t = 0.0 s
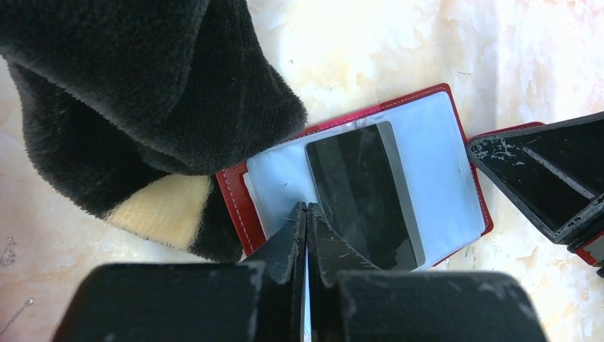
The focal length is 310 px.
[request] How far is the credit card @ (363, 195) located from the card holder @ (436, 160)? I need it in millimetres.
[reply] 57
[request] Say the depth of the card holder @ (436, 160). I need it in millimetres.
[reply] 185
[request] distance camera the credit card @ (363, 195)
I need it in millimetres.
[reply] 163
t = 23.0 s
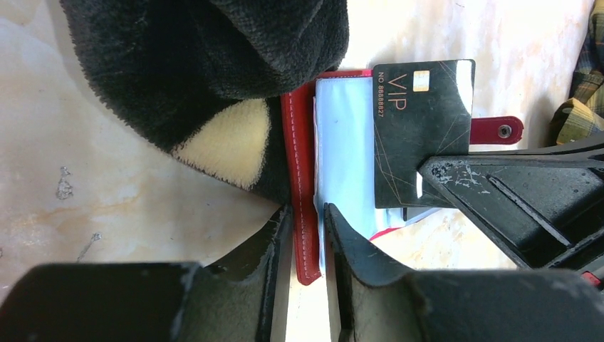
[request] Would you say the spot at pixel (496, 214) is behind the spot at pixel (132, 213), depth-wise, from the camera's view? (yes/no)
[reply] Yes.
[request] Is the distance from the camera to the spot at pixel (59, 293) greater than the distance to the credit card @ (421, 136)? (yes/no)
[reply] No.
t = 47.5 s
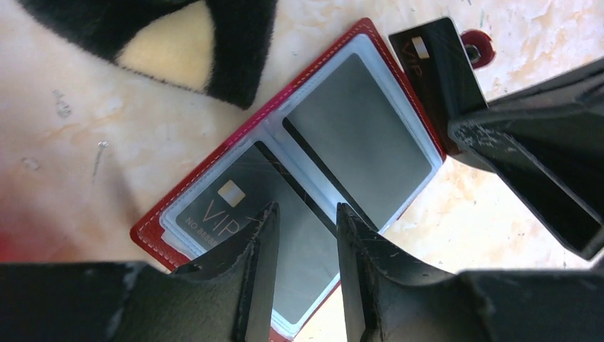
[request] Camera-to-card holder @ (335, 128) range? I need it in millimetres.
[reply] 163
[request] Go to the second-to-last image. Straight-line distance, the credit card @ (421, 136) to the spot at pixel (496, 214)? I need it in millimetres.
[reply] 59
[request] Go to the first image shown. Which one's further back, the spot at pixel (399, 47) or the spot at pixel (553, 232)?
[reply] spot at pixel (399, 47)
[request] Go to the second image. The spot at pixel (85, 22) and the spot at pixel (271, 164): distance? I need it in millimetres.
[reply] 77
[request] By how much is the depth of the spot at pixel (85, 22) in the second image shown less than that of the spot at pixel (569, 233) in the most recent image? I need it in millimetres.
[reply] 38
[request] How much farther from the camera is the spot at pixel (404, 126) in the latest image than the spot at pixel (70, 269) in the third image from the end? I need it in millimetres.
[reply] 53
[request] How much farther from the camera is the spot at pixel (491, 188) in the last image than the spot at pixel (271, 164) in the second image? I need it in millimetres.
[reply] 95
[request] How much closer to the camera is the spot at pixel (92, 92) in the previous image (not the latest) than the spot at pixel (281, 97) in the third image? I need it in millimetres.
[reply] 57
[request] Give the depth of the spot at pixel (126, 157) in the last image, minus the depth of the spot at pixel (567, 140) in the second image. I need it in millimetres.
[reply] -186
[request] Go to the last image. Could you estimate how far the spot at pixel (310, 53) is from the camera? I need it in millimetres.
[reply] 160
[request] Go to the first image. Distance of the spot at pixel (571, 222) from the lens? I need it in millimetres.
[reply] 133
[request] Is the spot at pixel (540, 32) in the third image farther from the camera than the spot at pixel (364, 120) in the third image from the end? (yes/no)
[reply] Yes.
